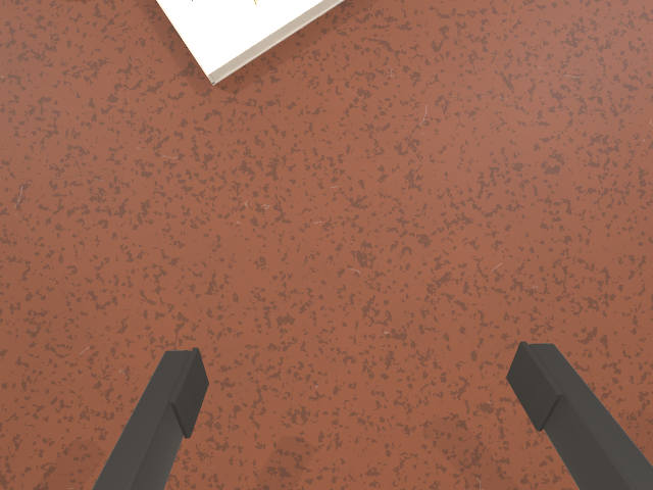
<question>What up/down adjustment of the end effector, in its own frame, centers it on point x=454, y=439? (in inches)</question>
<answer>Down: 4.2 in</answer>
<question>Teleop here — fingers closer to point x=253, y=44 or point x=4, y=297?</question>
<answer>Point x=253, y=44</answer>
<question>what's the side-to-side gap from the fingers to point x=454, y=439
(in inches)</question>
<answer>Right: 2.5 in</answer>
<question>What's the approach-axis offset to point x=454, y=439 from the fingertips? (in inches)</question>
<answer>1.4 in</answer>
